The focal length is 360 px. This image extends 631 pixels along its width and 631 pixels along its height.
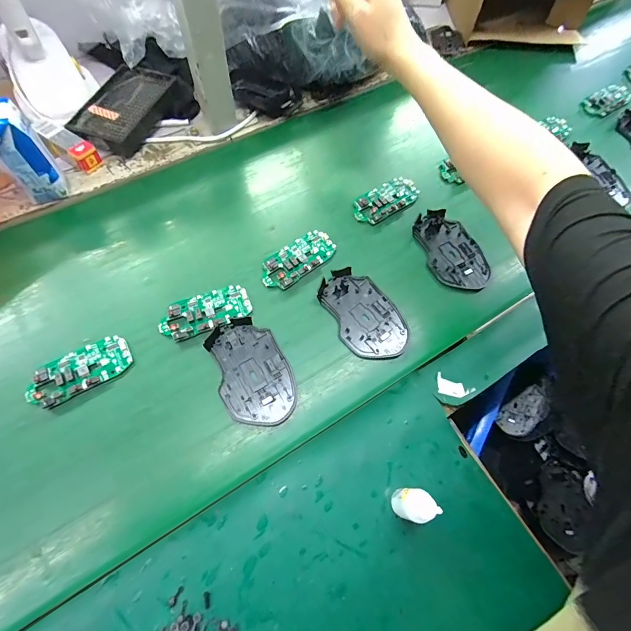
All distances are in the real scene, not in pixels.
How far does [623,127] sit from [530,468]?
22.24 inches

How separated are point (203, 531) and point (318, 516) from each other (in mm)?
99

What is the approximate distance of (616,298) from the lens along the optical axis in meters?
0.213

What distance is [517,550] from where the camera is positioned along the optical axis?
12.26 inches

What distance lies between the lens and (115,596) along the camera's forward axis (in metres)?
0.288

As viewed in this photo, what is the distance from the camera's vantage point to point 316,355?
38.7cm

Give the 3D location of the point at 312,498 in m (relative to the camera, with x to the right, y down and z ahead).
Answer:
(-0.003, 0.164, 0.323)

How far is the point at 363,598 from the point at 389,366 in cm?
20.4

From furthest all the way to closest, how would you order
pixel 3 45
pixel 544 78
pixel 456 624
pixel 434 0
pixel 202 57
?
pixel 434 0
pixel 544 78
pixel 3 45
pixel 202 57
pixel 456 624

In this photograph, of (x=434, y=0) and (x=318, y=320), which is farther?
(x=434, y=0)

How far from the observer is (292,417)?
0.357 meters

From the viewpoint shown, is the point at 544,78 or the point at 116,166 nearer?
the point at 116,166

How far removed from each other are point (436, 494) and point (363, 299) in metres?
0.211

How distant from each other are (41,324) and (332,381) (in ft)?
1.045

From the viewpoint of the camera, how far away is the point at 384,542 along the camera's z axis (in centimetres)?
31.4

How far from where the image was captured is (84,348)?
1.227 ft

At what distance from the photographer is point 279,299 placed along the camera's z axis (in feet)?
1.353

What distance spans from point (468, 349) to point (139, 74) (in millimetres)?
579

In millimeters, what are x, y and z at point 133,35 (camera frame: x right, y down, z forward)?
(-255, -393, 503)

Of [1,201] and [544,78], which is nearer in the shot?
[1,201]

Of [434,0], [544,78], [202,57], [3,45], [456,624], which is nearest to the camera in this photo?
[456,624]

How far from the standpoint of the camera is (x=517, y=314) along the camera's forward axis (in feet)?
1.314

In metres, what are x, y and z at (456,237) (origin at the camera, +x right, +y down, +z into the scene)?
(0.181, -0.100, 0.460)
